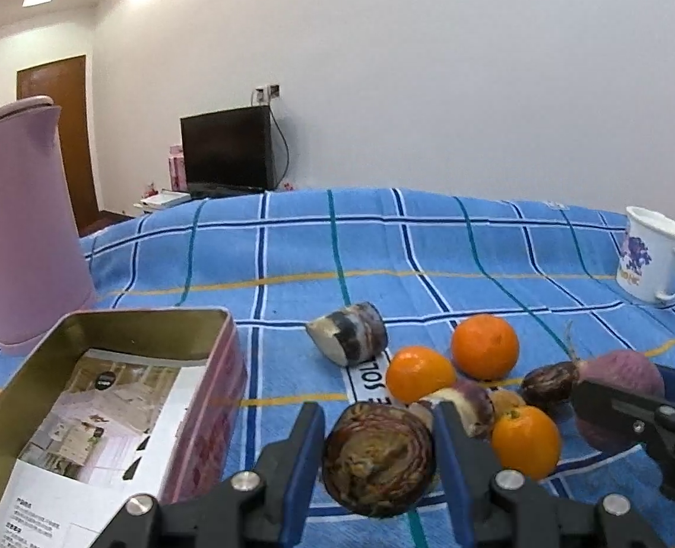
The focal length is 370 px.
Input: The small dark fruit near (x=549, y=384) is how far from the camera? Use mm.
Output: ~172 mm
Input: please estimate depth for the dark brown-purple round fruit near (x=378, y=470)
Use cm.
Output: ~9.6 cm
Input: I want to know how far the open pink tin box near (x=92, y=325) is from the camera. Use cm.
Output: ~23.1 cm
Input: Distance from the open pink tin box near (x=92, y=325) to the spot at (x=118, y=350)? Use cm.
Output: ~3.0 cm
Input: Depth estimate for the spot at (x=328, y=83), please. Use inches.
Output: ~60.4 in
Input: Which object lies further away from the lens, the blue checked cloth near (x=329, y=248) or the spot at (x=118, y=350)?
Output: the blue checked cloth near (x=329, y=248)
